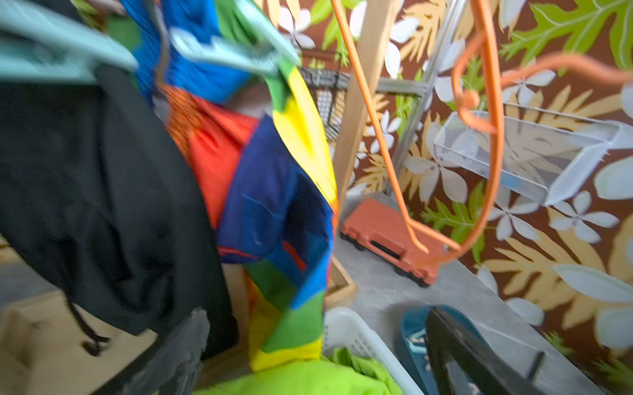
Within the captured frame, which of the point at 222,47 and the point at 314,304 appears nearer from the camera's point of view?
the point at 222,47

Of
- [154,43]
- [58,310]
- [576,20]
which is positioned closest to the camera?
[154,43]

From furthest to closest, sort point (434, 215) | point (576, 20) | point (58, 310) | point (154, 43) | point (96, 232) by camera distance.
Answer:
point (434, 215)
point (576, 20)
point (58, 310)
point (154, 43)
point (96, 232)

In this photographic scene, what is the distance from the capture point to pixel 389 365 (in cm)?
32.8

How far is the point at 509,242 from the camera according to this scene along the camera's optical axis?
1.983 ft

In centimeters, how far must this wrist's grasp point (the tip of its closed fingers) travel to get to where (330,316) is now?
31.2

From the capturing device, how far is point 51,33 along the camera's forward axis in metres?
0.087

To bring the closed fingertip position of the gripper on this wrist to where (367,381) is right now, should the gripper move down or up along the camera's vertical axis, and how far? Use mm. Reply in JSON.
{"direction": "down", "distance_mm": 148}

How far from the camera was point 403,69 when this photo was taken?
685 mm

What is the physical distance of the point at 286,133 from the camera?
0.137m

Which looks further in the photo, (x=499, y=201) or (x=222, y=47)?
(x=499, y=201)

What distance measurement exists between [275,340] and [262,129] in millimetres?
181

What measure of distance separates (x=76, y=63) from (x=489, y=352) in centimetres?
19.4

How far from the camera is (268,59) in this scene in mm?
137

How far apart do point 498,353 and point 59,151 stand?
0.737 meters

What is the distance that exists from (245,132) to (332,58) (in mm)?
489

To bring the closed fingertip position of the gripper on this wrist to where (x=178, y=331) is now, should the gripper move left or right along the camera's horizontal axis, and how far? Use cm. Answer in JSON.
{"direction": "left", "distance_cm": 4.8}

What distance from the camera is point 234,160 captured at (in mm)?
189

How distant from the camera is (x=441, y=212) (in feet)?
2.530

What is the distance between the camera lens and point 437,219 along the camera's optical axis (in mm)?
792

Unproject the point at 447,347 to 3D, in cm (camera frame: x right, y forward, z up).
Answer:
(4.8, 8.0, -5.1)

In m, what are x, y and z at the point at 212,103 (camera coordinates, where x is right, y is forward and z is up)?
(-0.085, 0.185, 0.072)

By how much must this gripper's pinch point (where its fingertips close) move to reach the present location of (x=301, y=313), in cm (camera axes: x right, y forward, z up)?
(-1.2, 9.7, -4.5)

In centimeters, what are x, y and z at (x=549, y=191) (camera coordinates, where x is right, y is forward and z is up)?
(43.8, 41.4, 0.7)

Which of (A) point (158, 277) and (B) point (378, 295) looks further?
(B) point (378, 295)

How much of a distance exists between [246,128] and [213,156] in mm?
41

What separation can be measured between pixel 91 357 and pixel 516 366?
0.790 meters
